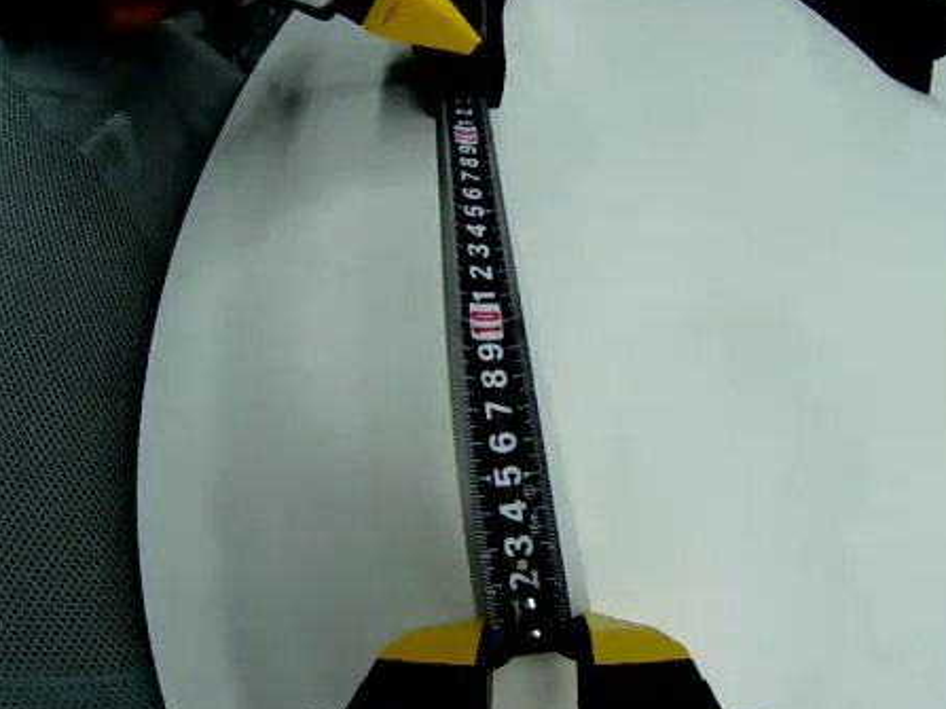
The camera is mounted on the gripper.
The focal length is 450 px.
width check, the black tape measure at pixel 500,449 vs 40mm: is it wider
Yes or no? No
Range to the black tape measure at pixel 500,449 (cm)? 13cm
